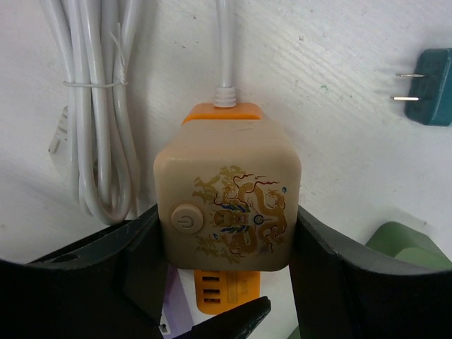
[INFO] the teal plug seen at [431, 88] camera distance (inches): 6
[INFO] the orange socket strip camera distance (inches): 6
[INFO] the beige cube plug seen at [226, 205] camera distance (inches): 4
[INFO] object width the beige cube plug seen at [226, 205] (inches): 2
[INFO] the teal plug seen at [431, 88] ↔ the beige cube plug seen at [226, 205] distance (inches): 5
